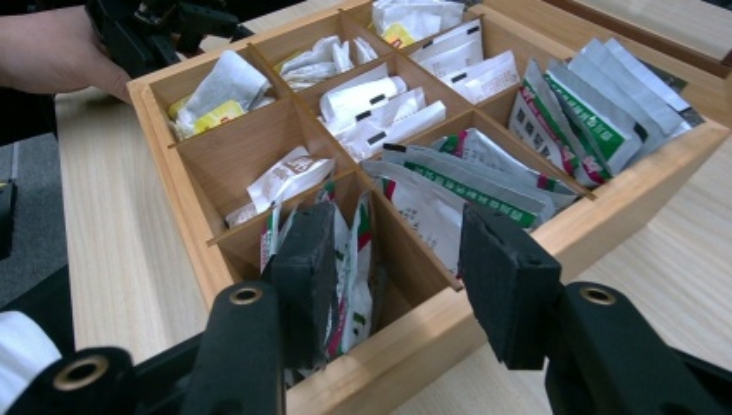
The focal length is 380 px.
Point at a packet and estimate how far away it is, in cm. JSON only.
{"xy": [468, 146], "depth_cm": 18.5}
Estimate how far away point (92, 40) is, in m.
0.280
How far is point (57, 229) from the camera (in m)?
1.063
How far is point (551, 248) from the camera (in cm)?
13.8
